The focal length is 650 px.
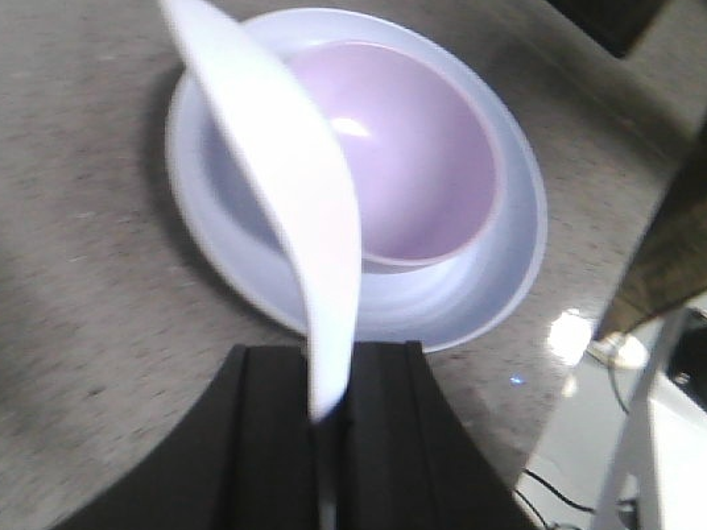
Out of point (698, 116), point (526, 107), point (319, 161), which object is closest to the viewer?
point (319, 161)

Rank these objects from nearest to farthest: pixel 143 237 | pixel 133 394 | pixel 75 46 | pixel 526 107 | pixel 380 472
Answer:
pixel 380 472 → pixel 133 394 → pixel 143 237 → pixel 75 46 → pixel 526 107

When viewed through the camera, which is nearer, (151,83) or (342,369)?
(342,369)

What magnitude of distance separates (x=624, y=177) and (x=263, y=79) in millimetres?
435

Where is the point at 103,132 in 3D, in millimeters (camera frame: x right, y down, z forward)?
(-134, -71, 344)

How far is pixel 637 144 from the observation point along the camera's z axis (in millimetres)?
502

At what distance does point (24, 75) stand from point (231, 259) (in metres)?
0.153

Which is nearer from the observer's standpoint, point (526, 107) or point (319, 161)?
point (319, 161)

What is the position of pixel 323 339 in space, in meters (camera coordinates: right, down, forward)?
(-0.004, 0.011, 0.099)

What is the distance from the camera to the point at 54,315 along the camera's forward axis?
0.299 m

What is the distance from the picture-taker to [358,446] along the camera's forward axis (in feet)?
0.292

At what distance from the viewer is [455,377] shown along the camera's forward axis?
36.5 centimetres

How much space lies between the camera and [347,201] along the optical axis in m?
0.107

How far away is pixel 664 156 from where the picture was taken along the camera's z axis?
0.507 m

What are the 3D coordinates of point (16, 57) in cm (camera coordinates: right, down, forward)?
(-18.3, -11.3, 34.6)

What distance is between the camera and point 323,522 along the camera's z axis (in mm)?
85

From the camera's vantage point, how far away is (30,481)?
10.62 inches

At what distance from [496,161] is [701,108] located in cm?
30.5

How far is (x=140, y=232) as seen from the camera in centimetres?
32.9

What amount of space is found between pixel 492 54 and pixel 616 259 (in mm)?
175

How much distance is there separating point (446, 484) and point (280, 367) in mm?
37

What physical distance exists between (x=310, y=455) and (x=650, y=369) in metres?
0.494
